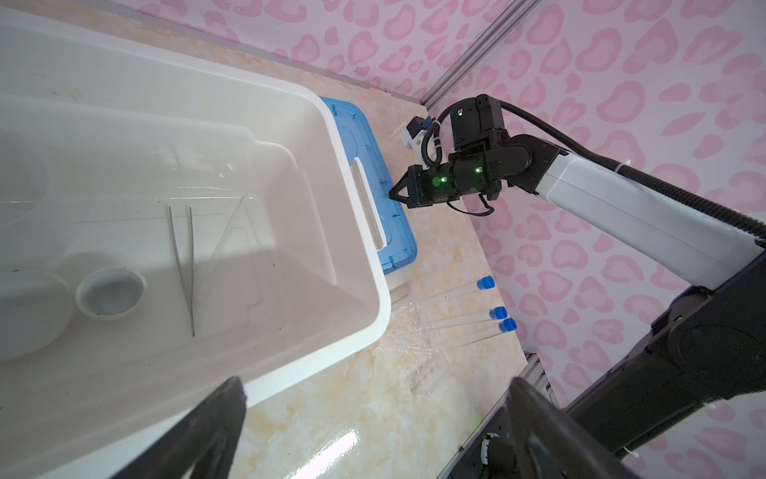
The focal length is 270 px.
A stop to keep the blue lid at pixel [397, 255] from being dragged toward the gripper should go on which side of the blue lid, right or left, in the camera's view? left
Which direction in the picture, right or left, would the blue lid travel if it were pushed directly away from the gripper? right
